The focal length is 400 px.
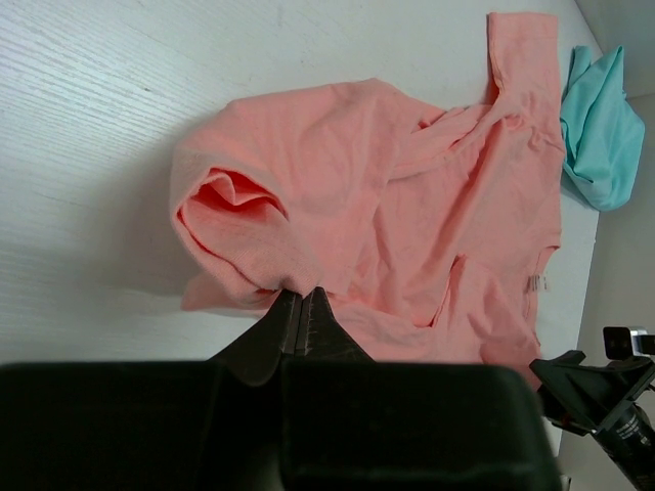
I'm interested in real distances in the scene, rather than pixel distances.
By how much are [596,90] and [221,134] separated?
615mm

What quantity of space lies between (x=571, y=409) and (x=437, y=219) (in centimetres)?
24.3

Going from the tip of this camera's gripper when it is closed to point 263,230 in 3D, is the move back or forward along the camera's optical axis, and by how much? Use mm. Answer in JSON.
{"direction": "forward", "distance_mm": 52}

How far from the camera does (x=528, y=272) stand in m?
0.56

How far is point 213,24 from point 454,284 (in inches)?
13.13

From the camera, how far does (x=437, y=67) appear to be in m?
0.39

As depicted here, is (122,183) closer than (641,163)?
Yes

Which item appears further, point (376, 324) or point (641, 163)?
point (641, 163)

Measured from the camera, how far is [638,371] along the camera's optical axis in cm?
41.5

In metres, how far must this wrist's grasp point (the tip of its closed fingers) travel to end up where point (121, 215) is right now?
0.13

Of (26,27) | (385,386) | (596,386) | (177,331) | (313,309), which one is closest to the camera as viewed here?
(385,386)

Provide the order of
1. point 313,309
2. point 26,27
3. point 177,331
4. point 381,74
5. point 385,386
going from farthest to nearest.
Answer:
point 381,74, point 177,331, point 26,27, point 313,309, point 385,386

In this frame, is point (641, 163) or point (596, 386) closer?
point (596, 386)

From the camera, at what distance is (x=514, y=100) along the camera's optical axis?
46.4 cm

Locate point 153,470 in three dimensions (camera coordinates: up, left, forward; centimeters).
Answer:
(-1.6, 1.2, 3.0)

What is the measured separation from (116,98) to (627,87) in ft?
2.99

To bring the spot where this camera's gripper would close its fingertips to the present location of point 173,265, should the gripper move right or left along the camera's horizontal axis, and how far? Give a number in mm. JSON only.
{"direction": "left", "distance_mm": 84}

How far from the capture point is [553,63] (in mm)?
538

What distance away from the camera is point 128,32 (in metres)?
0.22

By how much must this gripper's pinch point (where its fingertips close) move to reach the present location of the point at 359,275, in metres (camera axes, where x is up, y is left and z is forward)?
(-0.005, -0.039, 0.185)

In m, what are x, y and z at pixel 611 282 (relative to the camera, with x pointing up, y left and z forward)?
(-0.062, -0.543, 0.740)

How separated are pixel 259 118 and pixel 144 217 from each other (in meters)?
0.09

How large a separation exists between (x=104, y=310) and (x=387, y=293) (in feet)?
0.74

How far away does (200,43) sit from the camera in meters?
0.24

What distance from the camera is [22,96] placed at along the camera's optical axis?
0.19m

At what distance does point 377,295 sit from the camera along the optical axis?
0.36m

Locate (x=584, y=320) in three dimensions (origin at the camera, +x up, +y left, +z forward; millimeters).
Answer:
(-132, -491, 736)
